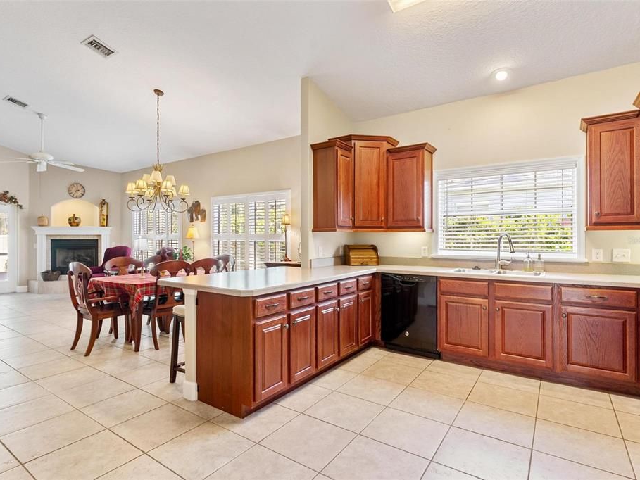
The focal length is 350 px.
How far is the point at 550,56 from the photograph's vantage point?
3.24 m

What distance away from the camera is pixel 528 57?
10.7 feet

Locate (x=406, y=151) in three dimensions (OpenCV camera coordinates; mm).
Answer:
(960, -985, 3990)

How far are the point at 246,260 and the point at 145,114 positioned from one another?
297 cm

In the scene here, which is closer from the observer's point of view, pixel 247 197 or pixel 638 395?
pixel 638 395

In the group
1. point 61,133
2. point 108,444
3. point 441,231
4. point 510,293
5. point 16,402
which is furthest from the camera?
point 61,133

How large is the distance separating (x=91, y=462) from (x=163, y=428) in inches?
16.9

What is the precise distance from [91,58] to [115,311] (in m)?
2.94

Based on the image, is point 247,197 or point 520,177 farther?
point 247,197

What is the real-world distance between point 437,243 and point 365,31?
237cm

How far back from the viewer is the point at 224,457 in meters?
1.97

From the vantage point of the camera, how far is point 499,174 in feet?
12.7

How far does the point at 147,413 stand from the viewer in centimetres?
244

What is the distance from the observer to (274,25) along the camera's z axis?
315cm

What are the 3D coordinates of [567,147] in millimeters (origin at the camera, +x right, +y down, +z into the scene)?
(2377, -893, 3507)

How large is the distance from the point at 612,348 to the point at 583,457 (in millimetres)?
1209

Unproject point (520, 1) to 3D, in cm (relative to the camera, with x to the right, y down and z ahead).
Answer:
(152, -181, 275)

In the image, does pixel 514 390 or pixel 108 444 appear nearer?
pixel 108 444

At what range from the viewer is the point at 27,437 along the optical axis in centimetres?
212

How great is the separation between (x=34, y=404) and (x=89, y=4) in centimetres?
341

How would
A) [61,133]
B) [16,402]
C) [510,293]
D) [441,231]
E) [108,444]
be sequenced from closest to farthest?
1. [108,444]
2. [16,402]
3. [510,293]
4. [441,231]
5. [61,133]

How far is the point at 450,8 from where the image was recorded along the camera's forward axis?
9.41ft

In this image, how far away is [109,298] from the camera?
380 centimetres
